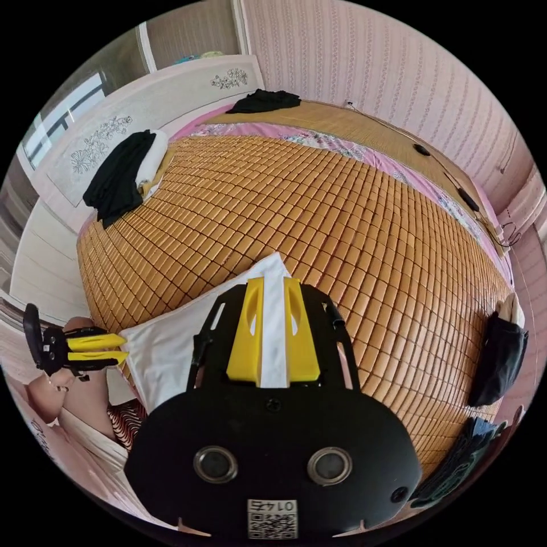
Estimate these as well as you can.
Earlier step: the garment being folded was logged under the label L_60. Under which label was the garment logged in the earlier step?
The garment was logged under the label L_60.
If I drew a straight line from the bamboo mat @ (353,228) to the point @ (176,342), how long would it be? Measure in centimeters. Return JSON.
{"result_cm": 43}
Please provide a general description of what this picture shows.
A fisheye view shows a black gripper with yellow fingers holding white fabric over a bed covered with a tiled brown mat, with dark garments lying around its edges and a second yellow-fingered gripper at the left.
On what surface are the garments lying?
They are lying on a bed covered with a brown, tiled mat.
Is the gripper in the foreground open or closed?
Closed on white fabric
